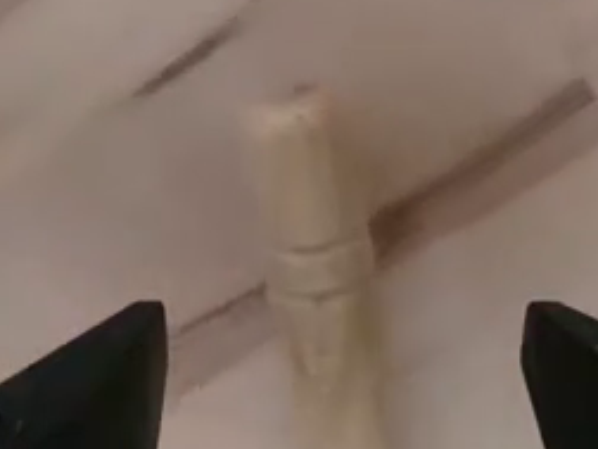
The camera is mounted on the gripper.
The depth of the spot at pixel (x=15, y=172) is 125 mm.
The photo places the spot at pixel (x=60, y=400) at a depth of 75 mm.
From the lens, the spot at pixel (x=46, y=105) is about 122 mm away.
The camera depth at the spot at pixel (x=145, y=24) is 119 mm.
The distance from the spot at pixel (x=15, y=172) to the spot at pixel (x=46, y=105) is 12 mm.
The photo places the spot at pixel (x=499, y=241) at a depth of 127 mm.
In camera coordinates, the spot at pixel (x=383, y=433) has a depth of 122 mm.
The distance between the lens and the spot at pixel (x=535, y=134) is 122 mm.
